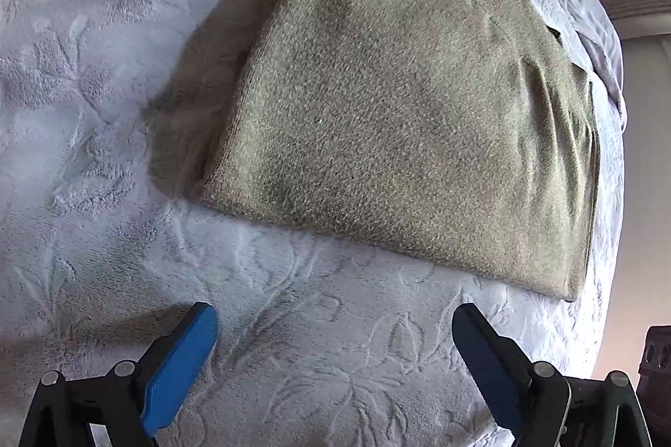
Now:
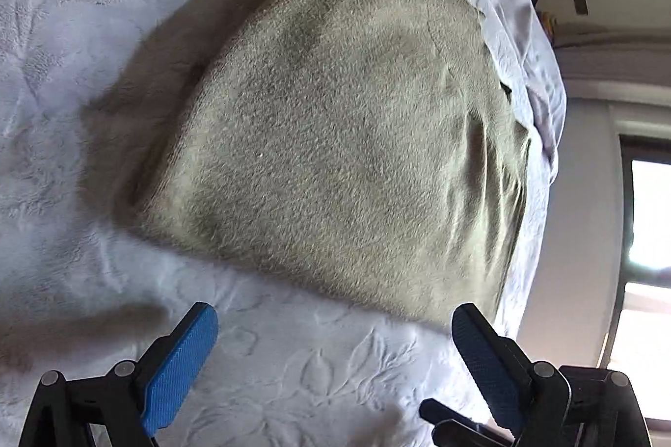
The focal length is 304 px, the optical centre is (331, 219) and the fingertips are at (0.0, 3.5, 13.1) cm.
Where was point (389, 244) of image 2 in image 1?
[466, 197]
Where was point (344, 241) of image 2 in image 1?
[419, 196]
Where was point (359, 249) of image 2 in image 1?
[435, 203]
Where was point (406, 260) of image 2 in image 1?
[486, 213]
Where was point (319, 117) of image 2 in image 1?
[370, 77]
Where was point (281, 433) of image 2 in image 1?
[369, 403]
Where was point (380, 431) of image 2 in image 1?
[474, 399]
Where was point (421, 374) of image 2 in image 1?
[516, 336]
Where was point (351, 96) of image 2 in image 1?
[397, 54]
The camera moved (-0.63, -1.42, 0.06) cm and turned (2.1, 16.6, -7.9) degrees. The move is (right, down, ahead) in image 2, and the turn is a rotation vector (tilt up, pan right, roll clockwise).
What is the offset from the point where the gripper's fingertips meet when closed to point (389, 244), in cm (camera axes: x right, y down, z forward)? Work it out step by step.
Match in image 1: (466, 197)
Lens distortion: small
With the camera's turn undone = (466, 197) rotated by (-2.1, -16.6, 7.9) degrees = (371, 221)
Disparity in y = 221 - 244 = -23 px
Pixels from centre = 221 - 219 = 2 px
Depth = (focal length * move down - pixels from centre * move ahead) / disparity = (304 * (-1.42) - 2 * 0.06) / (-23) = (-431.68 - 0.12) / (-23) = -431.8 / (-23) = 18.8 cm
Right of the camera = (x - centre x) * depth / focal length = (389 - 331) * 18.8 / 304 = 3.6 cm
Down from the camera = (y - centre y) * depth / focal length = (244 - 219) * 18.8 / 304 = 1.5 cm
From the fingertips = (right, down, depth) - fingertips = (3.6, 1.5, 18.8) - (0.0, 3.5, 13.1) = (3.6, -2.0, 5.7) cm
Would the fingertips close on that exact spot? no
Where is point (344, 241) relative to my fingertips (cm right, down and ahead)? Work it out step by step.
Match in image 1: (419, 196)
Lens distortion: small
With the camera's turn undone = (419, 196) rotated by (-2.1, -16.6, 7.9) degrees = (330, 214)
Disparity in y = 214 - 241 = -27 px
Pixels from centre = 214 - 219 = -5 px
Depth = (focal length * move down - pixels from centre * move ahead) / disparity = (304 * (-1.42) - (-5) * 0.06) / (-27) = (-431.68 - (-0.3)) / (-27) = -431.38 / (-27) = 16.0 cm
Right of the camera = (x - centre x) * depth / focal length = (344 - 331) * 16.0 / 304 = 0.7 cm
Down from the camera = (y - centre y) * depth / focal length = (241 - 219) * 16.0 / 304 = 1.2 cm
From the fingertips = (right, down, depth) - fingertips = (0.7, 1.2, 16.0) - (0.0, 3.5, 13.1) = (0.7, -2.3, 2.9) cm
Would the fingertips close on that exact spot? no
